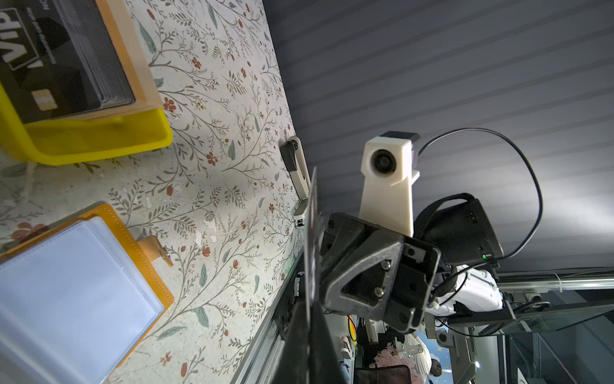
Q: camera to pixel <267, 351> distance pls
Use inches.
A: Approximately 13.5 in.
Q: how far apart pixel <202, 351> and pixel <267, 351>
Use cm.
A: 13.8 cm or so.
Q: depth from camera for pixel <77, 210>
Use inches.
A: It's about 6.3 in away.
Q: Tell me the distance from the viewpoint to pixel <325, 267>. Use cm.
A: Its depth is about 14.6 cm.
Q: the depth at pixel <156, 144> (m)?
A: Approximately 0.183 m.
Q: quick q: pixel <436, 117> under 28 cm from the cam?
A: no
